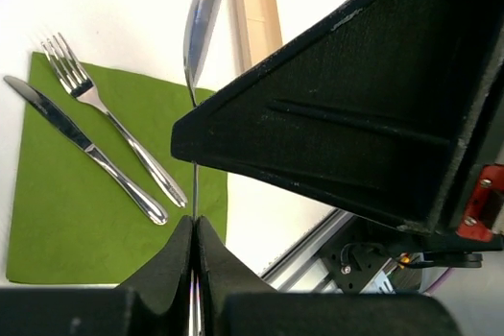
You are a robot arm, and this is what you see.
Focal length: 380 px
To bring the tool in line with the beige cylinder at column 258, row 13, nudge it right.
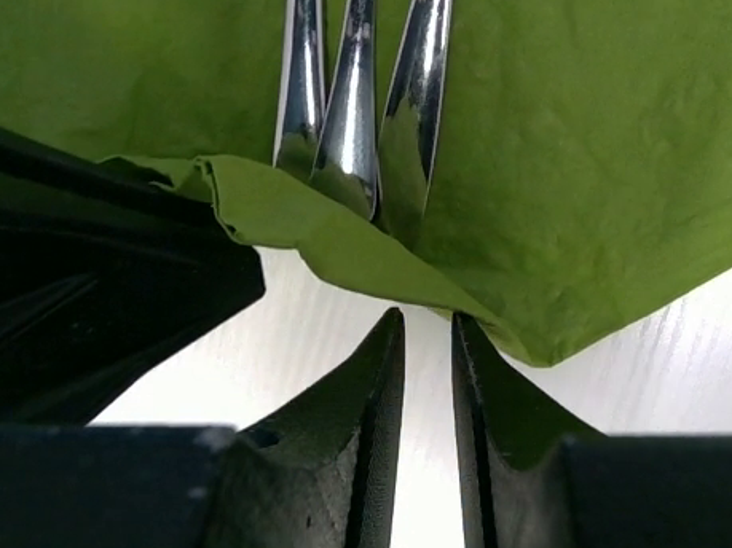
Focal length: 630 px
To bring the tool in line with the napkin at column 641, row 110, nudge it right.
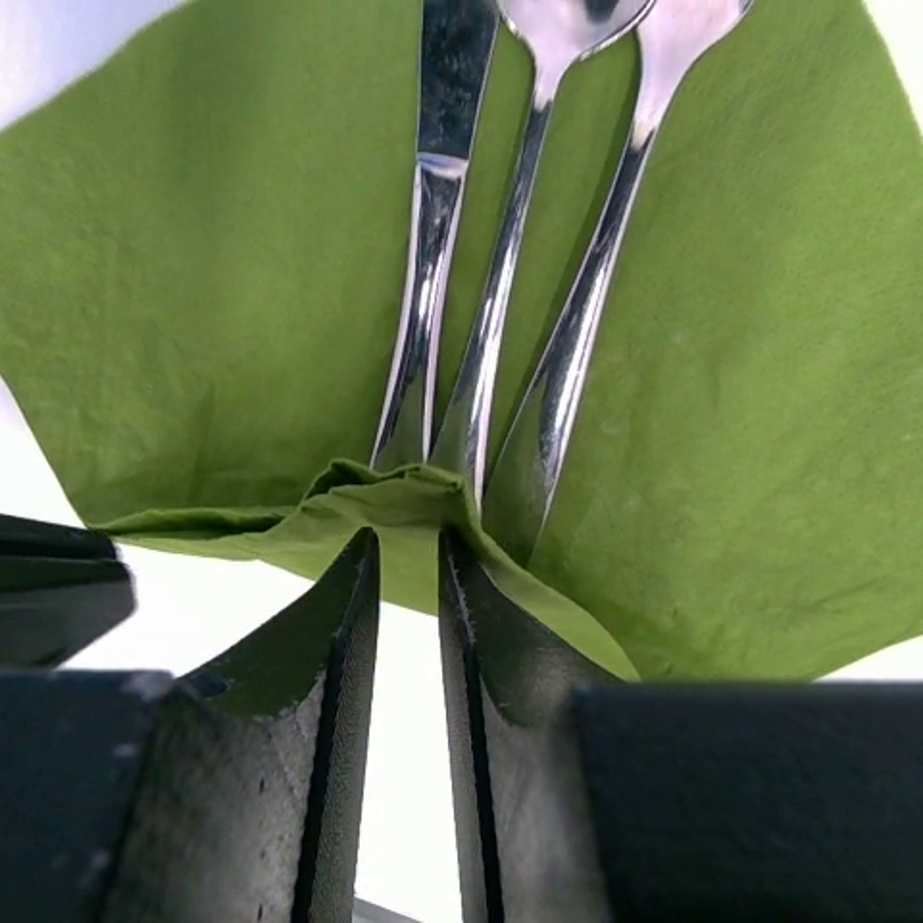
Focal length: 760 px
To bring the tool in line with the utensils at column 497, row 270, nudge it right.
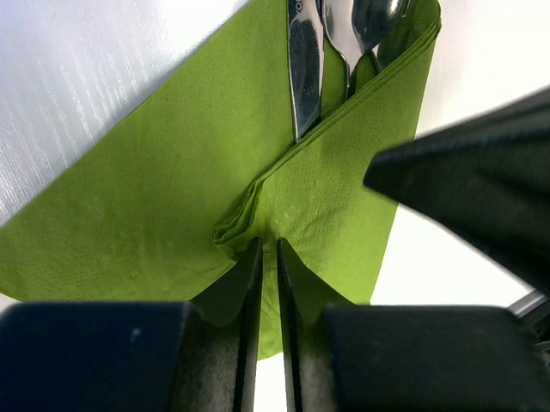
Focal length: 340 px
To bring the tool in line with the napkin at column 172, row 171, nudge it left.
